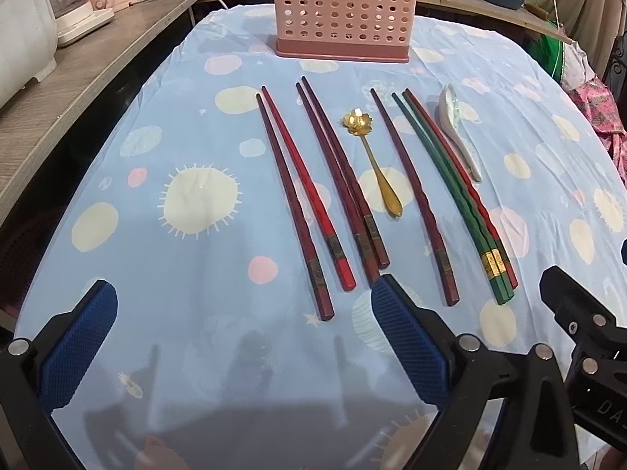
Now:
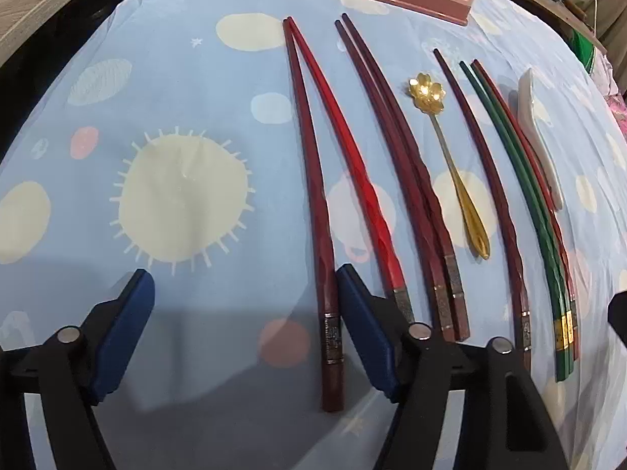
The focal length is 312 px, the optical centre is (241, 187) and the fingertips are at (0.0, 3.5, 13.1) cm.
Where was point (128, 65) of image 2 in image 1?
[159, 129]
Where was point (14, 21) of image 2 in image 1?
[73, 98]
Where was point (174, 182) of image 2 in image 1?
[195, 192]
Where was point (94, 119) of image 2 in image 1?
[142, 163]
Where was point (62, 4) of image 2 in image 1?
[105, 86]
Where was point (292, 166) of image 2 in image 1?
[265, 177]
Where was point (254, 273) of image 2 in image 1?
[244, 234]
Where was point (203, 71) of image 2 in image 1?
[208, 129]
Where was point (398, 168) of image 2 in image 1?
[332, 172]
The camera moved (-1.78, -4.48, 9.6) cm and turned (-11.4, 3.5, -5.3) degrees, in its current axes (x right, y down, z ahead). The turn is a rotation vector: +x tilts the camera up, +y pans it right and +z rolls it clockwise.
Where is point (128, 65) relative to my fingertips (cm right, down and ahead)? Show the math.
Match in image 1: (159, 129)
Lens distortion: too large to triangulate
Depth ≈ 18.8 cm
Right of the camera ≈ -7.6 cm
Down from the camera ≈ -8.2 cm
Offset = (right, down, depth) − fingertips = (-7.6, -8.2, 18.8) − (0.0, 3.5, 13.1) = (-7.6, -11.7, 5.7) cm
Between the fingers? no
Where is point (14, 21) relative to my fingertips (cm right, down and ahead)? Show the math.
Match in image 1: (73, 98)
Lens distortion: too large to triangulate
Depth ≈ 16.9 cm
Right of the camera ≈ -17.9 cm
Down from the camera ≈ -13.1 cm
Offset = (right, down, depth) − fingertips = (-17.9, -13.1, 16.9) − (0.0, 3.5, 13.1) = (-17.9, -16.6, 3.8) cm
Between the fingers? no
